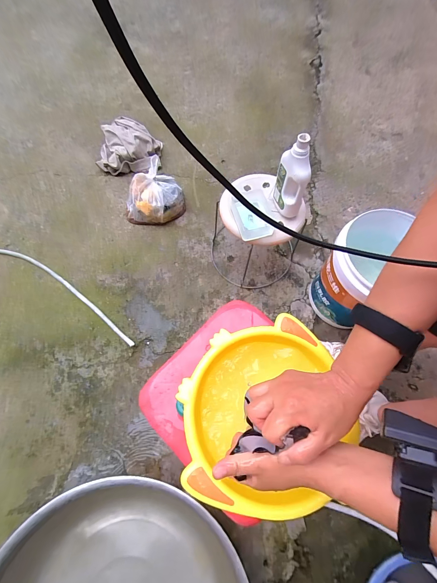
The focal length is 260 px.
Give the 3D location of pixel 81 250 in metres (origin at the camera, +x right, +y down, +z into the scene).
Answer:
(-0.585, -0.174, 1.117)

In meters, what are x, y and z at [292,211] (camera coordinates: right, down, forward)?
(0.230, -0.248, 0.810)

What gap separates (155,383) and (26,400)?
0.703 metres

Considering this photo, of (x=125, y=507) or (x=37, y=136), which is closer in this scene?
(x=125, y=507)

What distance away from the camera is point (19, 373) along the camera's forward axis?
0.927 metres

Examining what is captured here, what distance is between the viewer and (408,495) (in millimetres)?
220

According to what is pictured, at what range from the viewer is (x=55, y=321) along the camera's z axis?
100.5cm

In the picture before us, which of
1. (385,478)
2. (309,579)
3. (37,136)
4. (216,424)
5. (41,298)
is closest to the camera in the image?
(385,478)

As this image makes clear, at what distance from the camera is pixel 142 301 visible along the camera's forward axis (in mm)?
1053

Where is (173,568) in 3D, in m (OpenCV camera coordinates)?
(-0.123, 0.757, 0.717)

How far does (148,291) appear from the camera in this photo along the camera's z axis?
1073mm

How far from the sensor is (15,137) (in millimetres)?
1359

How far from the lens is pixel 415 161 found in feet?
4.317

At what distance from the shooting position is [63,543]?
2.388 ft

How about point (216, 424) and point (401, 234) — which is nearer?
point (216, 424)

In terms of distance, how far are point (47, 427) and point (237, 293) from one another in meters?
0.807

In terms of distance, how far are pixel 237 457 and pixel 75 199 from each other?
1.322 m

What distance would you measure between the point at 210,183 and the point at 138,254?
0.519m

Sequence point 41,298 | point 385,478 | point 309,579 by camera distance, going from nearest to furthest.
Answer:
point 385,478 → point 309,579 → point 41,298

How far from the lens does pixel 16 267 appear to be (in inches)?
42.99

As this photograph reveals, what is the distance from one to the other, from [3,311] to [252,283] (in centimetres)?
98.9

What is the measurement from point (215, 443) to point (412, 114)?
6.296 ft
